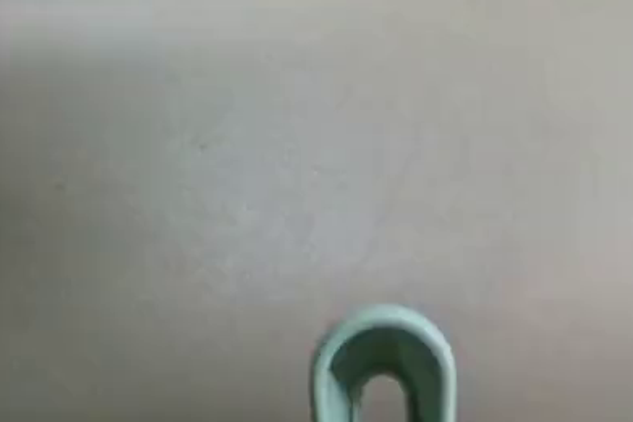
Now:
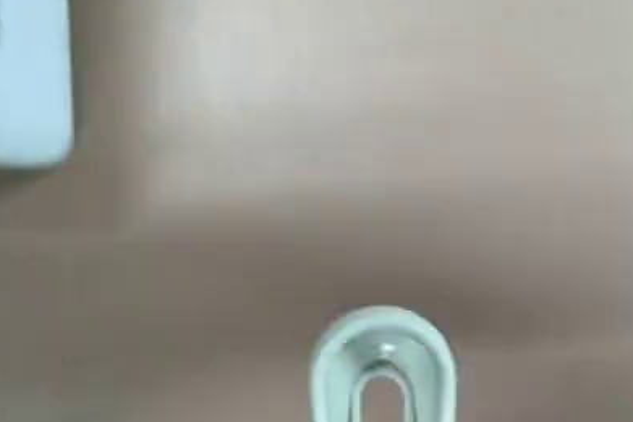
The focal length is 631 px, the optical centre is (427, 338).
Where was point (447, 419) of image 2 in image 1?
moved
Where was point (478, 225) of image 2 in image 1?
out of view
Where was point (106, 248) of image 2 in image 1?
[291, 9]
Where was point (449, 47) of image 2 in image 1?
out of view
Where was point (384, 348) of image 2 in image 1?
moved
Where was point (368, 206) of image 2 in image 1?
out of view
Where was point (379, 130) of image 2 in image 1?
out of view
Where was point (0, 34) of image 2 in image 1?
out of view
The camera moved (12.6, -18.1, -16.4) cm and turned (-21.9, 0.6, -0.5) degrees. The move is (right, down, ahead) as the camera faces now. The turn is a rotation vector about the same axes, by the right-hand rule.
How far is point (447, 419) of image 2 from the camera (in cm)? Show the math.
Same point in image 1: it moved, so can't triangulate
Depth by eye ~ 14.8 cm
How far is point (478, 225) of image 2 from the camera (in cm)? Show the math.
Same point in image 1: out of view, so can't triangulate
Depth by eye ~ 37.3 cm
